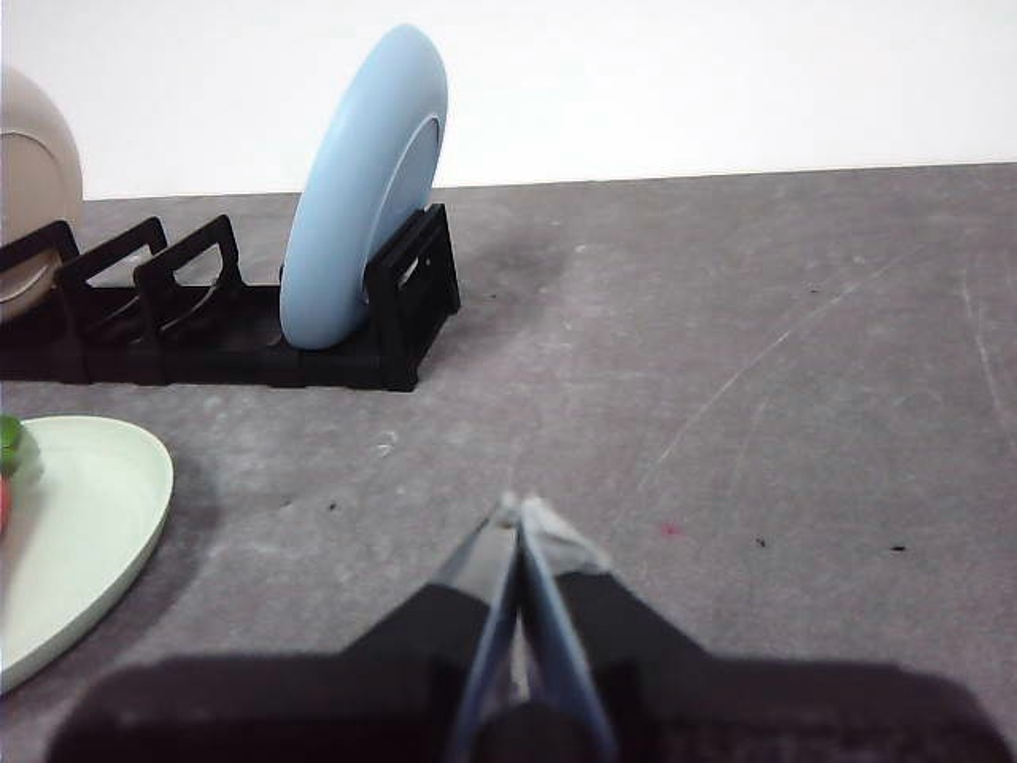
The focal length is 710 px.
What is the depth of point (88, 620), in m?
0.275
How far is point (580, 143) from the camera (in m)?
0.740
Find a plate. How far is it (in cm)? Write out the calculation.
Location: (372, 174)
Endpoints: (302, 347), (428, 40)
Size in the image = √((428 - 302)² + (347 - 40)²) = 332 px
Real size ≈ 18.0 cm
Distance = focal length · real size / size in the image = 710 · 18.0 / 332 = 38.5 cm
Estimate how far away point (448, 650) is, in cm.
7.9
